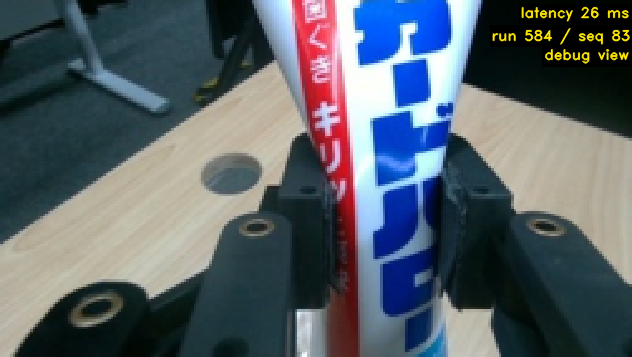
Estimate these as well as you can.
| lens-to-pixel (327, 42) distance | 8cm |
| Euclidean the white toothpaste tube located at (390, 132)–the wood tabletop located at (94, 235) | 29cm |
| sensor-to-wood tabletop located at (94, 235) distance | 31cm |
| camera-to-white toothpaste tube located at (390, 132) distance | 8cm |
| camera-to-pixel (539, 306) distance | 6cm |
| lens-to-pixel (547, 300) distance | 6cm |
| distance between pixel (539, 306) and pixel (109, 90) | 179cm |
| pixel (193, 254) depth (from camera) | 30cm |
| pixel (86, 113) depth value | 153cm |
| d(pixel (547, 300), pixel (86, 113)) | 171cm |
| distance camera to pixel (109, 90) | 161cm |
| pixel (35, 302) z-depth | 27cm |
